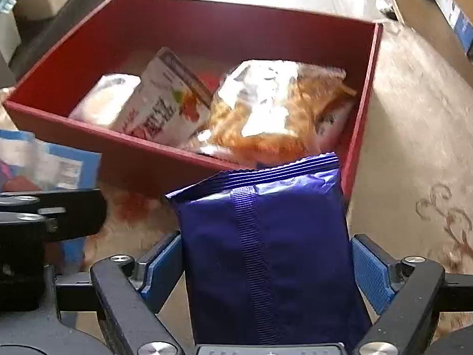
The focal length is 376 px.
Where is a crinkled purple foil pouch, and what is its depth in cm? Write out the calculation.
Location: (266, 242)
Endpoints: (185, 278), (351, 249)
Size in the image = √((351 − 185)² + (278 − 249)²) = 169 px
True size ≈ 5.8 cm
Depth = focal length × true size / size in the image = 376 × 5.8 / 169 = 12.9 cm
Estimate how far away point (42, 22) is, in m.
0.717
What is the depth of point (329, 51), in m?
0.321
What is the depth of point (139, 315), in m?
0.067
